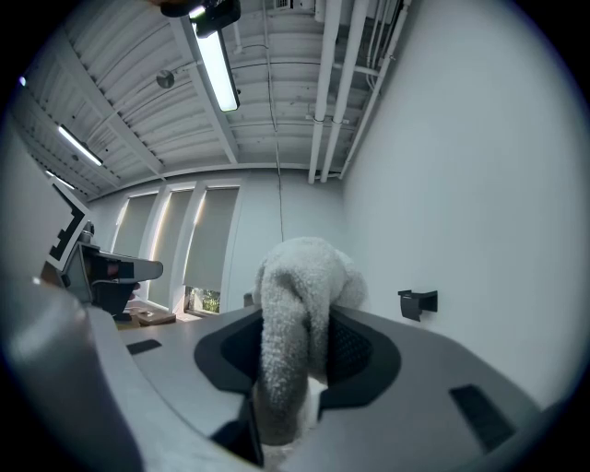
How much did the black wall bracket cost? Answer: Can't tell from a photo.
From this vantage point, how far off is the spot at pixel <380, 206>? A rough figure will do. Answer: 1.0 m
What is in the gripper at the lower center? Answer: It's a fuzzy, whitish-grey cloth.
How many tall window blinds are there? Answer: There are three tall window blinds.
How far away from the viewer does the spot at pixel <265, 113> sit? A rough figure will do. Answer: 1.3 m
